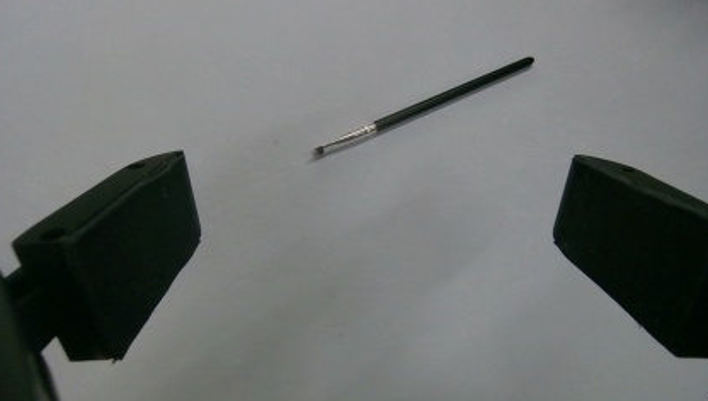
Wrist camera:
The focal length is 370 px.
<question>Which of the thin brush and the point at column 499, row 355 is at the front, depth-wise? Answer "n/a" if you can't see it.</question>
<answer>the point at column 499, row 355</answer>
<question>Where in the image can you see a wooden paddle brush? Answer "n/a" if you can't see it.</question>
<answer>n/a</answer>
